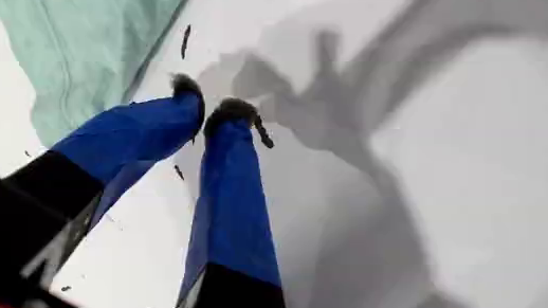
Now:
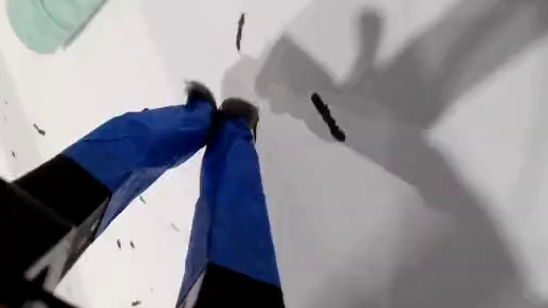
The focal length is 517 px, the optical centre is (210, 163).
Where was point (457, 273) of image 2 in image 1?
[368, 257]
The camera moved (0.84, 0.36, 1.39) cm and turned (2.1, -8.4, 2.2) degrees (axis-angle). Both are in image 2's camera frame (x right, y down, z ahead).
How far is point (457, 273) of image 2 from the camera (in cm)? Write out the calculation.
Match in image 1: (368, 257)
Lens distortion: small
Without the rotation = (368, 257) rotated by (-2.1, 8.4, -2.2) degrees = (461, 275)
Shift in x = 461 − 457 = 4 px, too small to triangulate
Depth ≈ 13.9 cm
